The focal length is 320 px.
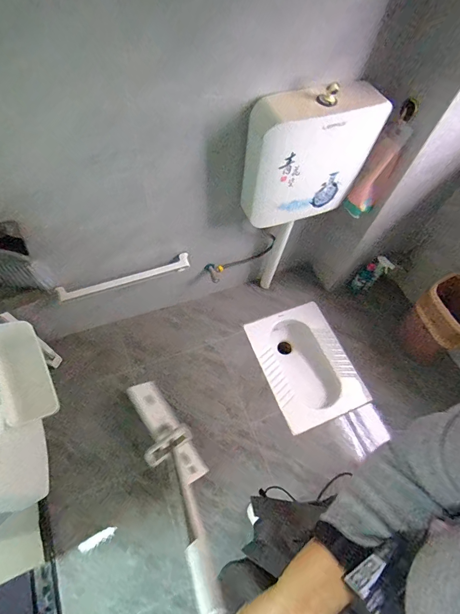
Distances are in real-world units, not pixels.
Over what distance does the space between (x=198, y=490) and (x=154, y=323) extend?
70.1cm

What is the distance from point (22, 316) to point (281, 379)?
1.113 m

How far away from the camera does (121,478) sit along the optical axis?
47.70 inches

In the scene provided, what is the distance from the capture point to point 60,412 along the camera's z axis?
1261 mm

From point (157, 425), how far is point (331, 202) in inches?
40.26

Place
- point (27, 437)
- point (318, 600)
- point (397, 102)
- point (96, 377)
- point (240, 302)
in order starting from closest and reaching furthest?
point (318, 600) < point (27, 437) < point (397, 102) < point (96, 377) < point (240, 302)

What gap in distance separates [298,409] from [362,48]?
48.75 inches

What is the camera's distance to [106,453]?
4.059 feet

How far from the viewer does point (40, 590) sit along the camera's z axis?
3.307 ft

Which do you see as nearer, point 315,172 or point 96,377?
point 315,172

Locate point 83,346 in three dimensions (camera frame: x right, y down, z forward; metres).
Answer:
(-0.633, 0.170, 1.386)

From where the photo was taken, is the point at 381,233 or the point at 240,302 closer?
the point at 381,233

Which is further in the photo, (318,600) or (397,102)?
(397,102)

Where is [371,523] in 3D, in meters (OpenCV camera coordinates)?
(0.148, 0.228, 0.337)

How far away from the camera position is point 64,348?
1.365 m

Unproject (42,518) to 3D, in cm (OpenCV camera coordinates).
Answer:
(-64.2, 72.3, 109.9)

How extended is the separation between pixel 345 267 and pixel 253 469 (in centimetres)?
99.4

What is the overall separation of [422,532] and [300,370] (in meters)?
1.211

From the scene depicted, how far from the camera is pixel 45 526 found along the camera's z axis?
1092 millimetres

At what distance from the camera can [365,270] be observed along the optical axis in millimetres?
1560

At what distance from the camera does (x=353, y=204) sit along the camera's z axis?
1173 mm

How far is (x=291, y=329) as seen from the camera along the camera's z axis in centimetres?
161.6

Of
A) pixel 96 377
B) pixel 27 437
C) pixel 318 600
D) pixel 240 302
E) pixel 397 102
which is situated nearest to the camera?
pixel 318 600
